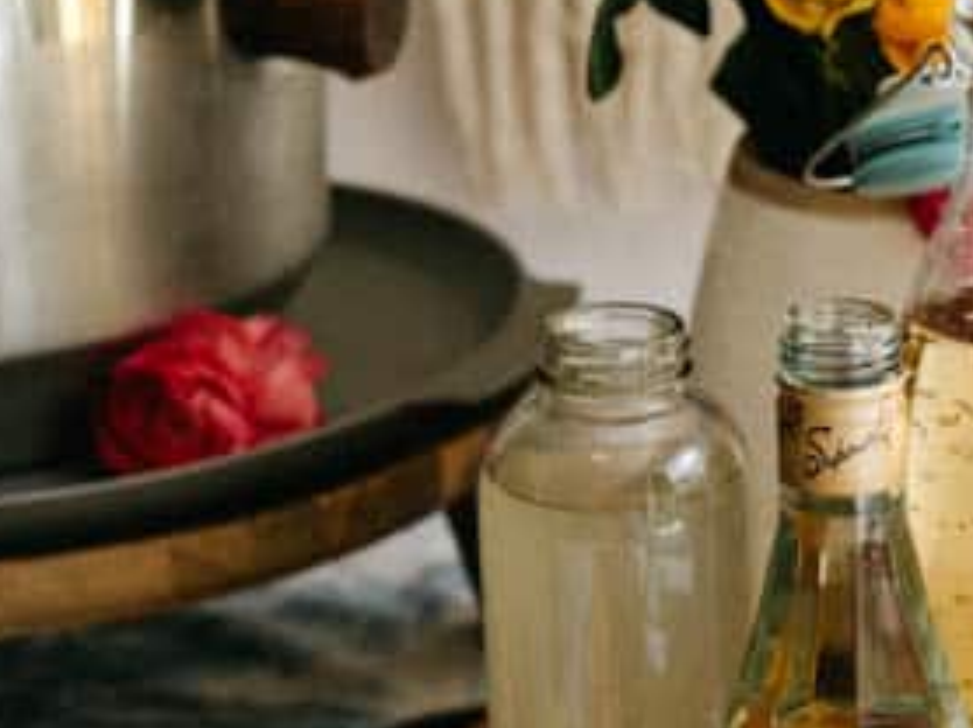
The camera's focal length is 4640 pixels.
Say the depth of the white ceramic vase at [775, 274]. 1.22 meters
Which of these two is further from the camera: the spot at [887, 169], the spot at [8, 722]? the spot at [8, 722]
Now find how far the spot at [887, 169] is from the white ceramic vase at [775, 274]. 0.05 meters
